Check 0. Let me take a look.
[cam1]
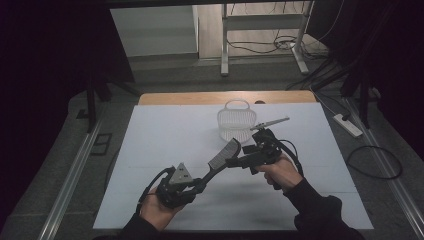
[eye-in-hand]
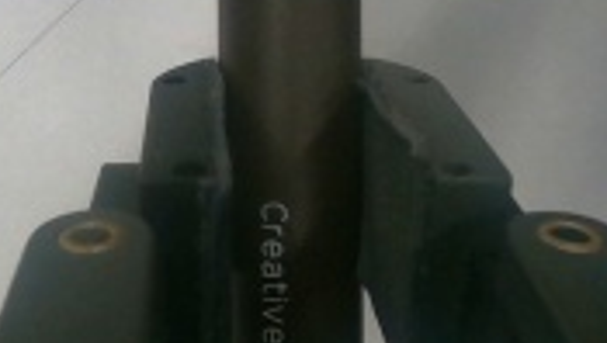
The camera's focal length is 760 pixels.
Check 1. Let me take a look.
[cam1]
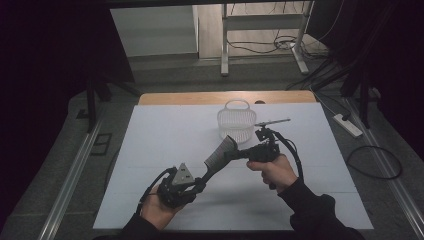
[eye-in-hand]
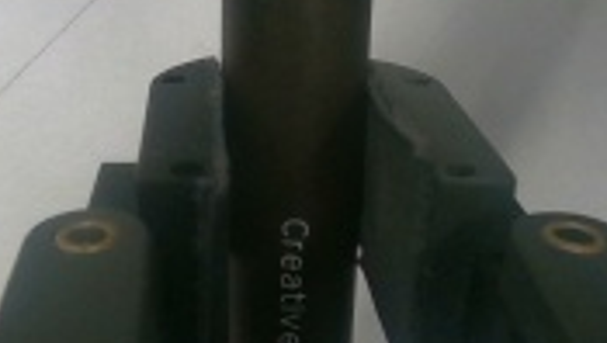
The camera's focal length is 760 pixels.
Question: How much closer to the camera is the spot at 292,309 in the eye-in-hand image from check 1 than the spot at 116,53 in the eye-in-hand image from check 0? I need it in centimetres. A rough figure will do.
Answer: 13 cm

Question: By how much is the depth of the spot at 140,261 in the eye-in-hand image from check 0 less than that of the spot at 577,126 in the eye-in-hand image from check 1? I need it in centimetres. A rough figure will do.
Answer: 14 cm

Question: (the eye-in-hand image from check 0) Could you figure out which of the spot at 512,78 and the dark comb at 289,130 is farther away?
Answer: the spot at 512,78

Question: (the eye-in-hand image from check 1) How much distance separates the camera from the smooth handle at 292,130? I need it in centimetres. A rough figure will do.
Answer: 9 cm

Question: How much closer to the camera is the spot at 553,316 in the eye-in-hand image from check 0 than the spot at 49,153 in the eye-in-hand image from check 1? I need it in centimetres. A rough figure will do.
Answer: 14 cm

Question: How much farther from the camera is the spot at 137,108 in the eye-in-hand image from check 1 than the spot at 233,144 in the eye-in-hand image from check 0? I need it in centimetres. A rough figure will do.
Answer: 11 cm

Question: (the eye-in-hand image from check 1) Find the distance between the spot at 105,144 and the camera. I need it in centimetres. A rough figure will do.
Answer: 21 cm

